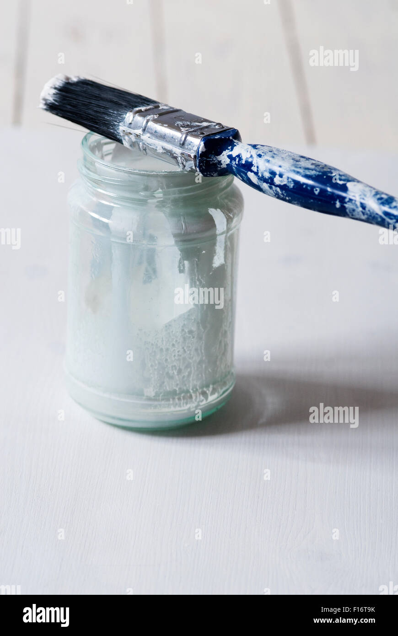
### Let's figure out how wide the glass jar is.
7.0 centimetres

### What's the distance from my viewpoint to the paint brush bristle seen at (x=91, y=104)?
56.8 centimetres

### How much length does the paint brush bristle seen at (x=91, y=104) have?
4.9 centimetres

### Determine the distance from the jar rim seen at (x=138, y=177) to the paint brush bristle seen at (x=91, y=104).
4.7 centimetres

